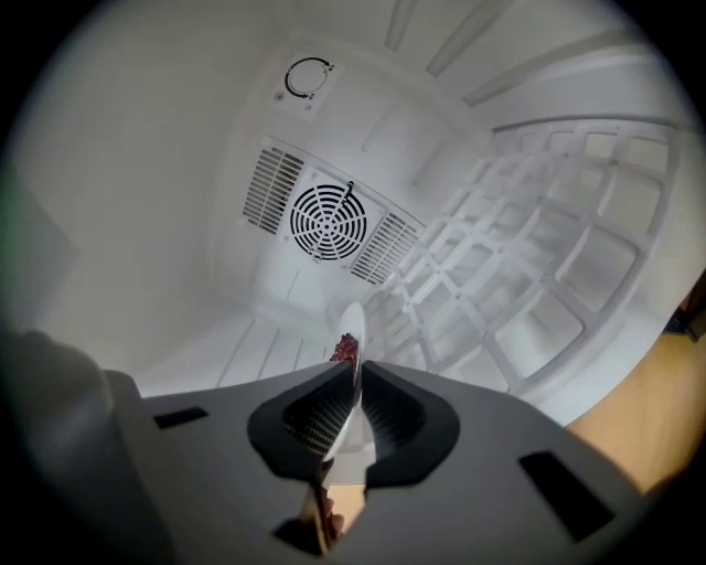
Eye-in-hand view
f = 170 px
How far away from the viewer does point 351,168 sit?
13.6 cm
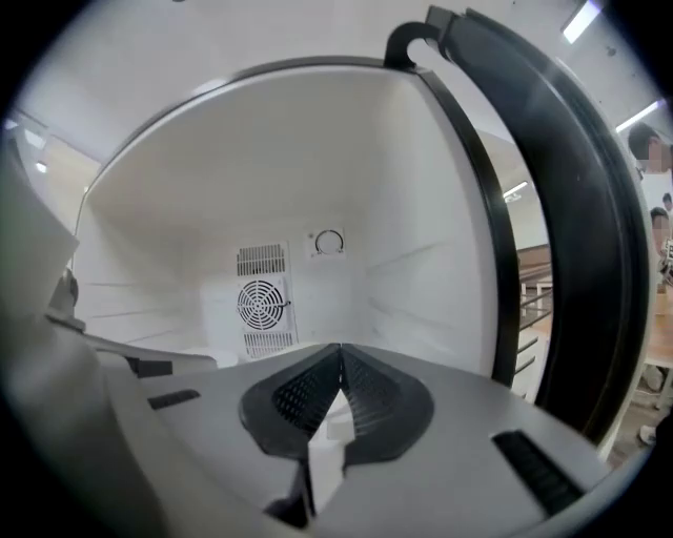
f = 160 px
How far away from the viewer does point 256,335 sit?
23.8 cm
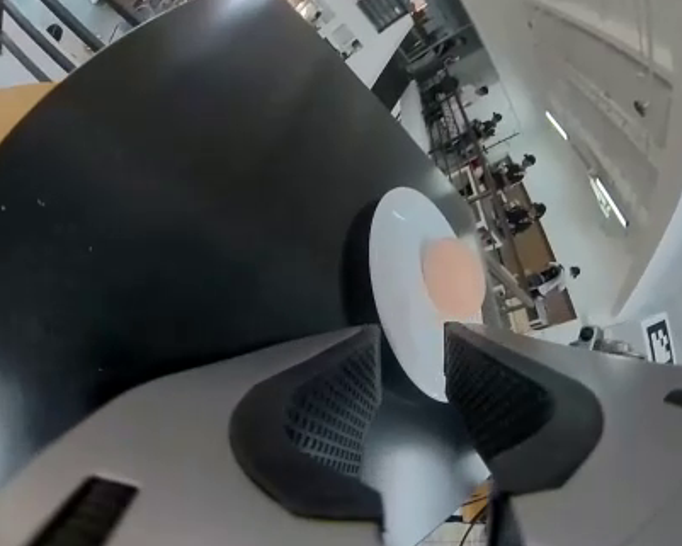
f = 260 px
How far away from the viewer does point 579,82 sit?
213.2 cm
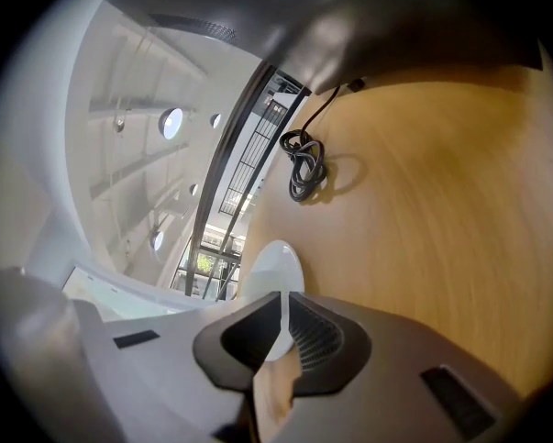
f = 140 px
How far away from the viewer does point 307,285 sit?
14.0 cm
